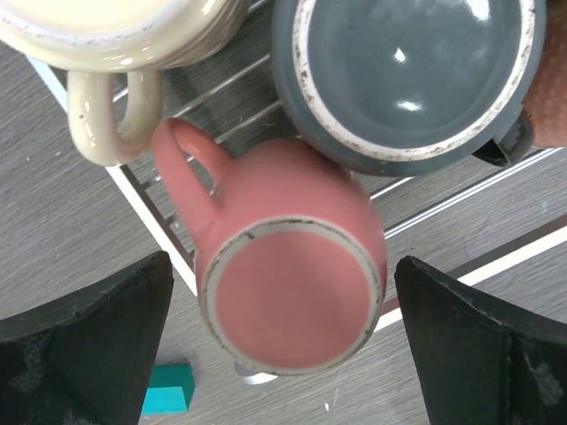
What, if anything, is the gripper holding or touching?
Nothing that can be clearly seen
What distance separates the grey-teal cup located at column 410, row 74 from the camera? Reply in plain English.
The distance between the camera and the grey-teal cup located at column 410, row 74 comes out to 11.5 centimeters.
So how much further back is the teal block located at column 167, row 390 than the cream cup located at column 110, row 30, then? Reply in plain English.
The teal block located at column 167, row 390 is farther from the camera than the cream cup located at column 110, row 30 by 16.9 centimeters.
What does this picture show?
Several upturned cups in different colours sit on a white wire rack over a grey wood-grain surface, with dark gripper fingers in the foreground.
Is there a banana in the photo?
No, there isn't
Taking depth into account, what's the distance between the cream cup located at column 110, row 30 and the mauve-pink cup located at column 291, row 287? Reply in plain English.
The cream cup located at column 110, row 30 and the mauve-pink cup located at column 291, row 287 are 9.5 centimeters apart.
